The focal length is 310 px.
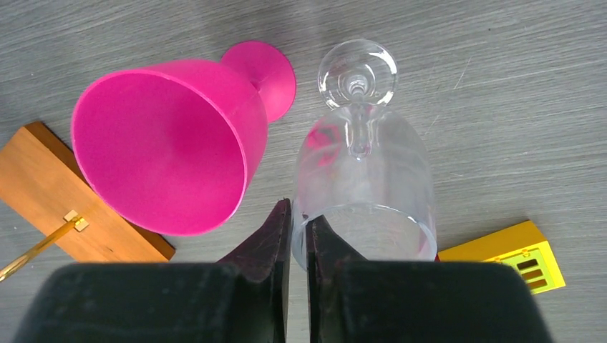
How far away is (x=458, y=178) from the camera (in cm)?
30.0

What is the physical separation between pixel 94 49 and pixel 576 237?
51.1 cm

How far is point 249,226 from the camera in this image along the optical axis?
1.191 ft

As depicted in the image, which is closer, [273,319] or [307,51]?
[273,319]

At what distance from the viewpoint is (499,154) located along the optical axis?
284 mm

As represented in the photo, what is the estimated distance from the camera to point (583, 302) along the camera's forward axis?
1.145 feet

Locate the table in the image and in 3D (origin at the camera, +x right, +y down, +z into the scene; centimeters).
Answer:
[501, 86], at (16.4, -7.3, 25.7)

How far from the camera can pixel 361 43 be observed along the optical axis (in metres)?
0.256

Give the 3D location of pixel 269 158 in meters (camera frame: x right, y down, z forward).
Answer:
(-0.037, -0.014, 0.318)

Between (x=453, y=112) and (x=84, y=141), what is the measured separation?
270 mm

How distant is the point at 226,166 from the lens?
0.643 feet

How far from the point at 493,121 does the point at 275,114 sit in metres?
0.196

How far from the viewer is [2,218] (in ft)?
1.362

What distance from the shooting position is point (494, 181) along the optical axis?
0.973 ft

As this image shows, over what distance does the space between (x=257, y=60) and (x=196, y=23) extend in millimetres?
61

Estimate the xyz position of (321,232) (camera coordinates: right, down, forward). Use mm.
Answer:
(5, 20, 102)

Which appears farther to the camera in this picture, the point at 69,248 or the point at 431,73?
the point at 69,248

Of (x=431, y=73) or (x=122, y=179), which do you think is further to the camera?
(x=431, y=73)

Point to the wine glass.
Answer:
[365, 172]
